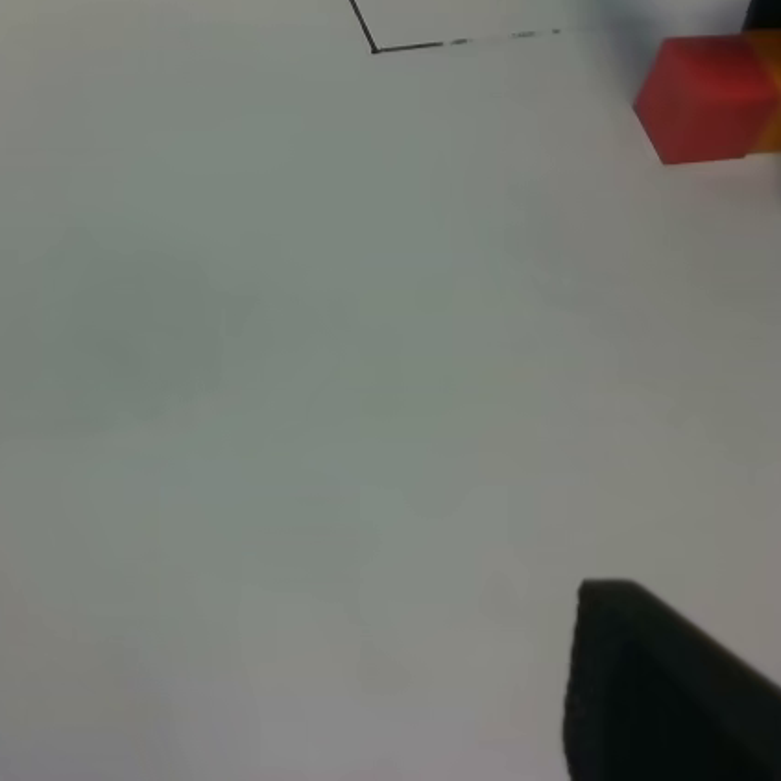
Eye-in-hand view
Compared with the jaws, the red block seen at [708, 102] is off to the right.
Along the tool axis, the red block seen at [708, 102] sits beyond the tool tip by 36.8 cm.
